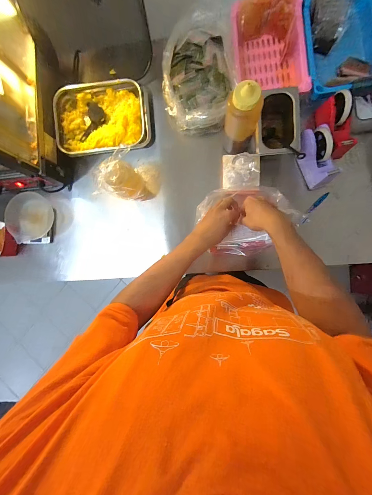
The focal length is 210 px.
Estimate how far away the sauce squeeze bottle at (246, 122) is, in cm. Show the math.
Edges: (250, 80), (234, 154)
True span ≈ 20.2 cm
Span in the image = √((250 − 234)² + (154 − 80)²) = 76 px
Distance = focal length × true span ÷ span in the image = 210 × 20.2 ÷ 76 = 55.8 cm
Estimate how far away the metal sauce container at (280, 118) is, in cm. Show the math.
Edges: (276, 88), (276, 155)
True span ≈ 19.2 cm
Span in the image = 155 − 88 = 67 px
Distance = focal length × true span ÷ span in the image = 210 × 19.2 ÷ 67 = 60.2 cm
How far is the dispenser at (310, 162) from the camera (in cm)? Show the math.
Edges: (308, 128), (321, 186)
True span ≈ 16.8 cm
Span in the image = √((321 − 308)² + (186 − 128)²) = 59 px
Distance = focal length × true span ÷ span in the image = 210 × 16.8 ÷ 59 = 59.8 cm
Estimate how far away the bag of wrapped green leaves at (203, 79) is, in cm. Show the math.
Edges: (190, 13), (205, 134)
True span ≈ 36.8 cm
Span in the image = √((205 − 190)² + (134 − 13)²) = 122 px
Distance = focal length × true span ÷ span in the image = 210 × 36.8 ÷ 122 = 63.3 cm
